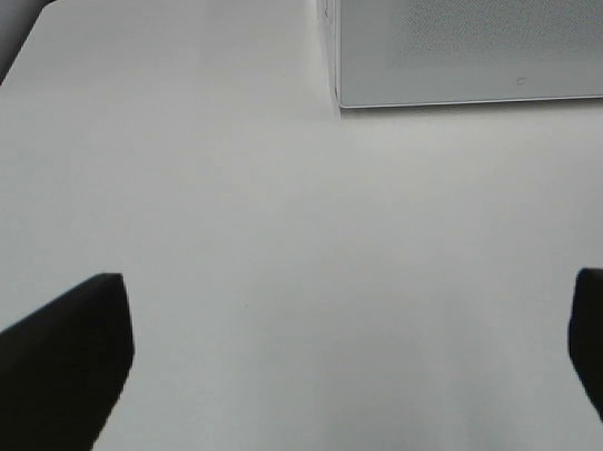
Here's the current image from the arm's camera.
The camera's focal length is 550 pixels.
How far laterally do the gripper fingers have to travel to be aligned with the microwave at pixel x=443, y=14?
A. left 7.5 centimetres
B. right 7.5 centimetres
B
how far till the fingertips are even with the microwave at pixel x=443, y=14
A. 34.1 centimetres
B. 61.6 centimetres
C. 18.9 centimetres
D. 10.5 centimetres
A
